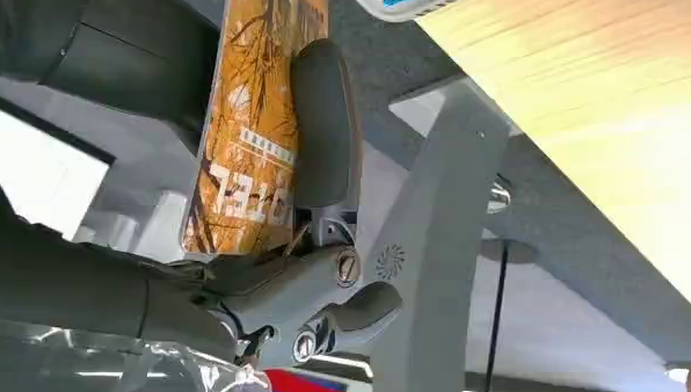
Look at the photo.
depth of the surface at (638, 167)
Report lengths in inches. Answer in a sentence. The distance between the lens and the surface at (638, 167) is 9.9 in.
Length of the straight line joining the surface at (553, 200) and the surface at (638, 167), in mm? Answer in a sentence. The direct distance between the surface at (553, 200) and the surface at (638, 167) works out to 1700 mm.
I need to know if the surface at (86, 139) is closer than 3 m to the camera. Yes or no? yes
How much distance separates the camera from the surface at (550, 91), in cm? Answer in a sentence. The surface at (550, 91) appears at a camera distance of 21.5 cm.
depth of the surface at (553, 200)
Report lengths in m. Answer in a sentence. The surface at (553, 200) has a depth from the camera of 1.845 m.
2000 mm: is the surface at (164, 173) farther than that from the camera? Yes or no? yes
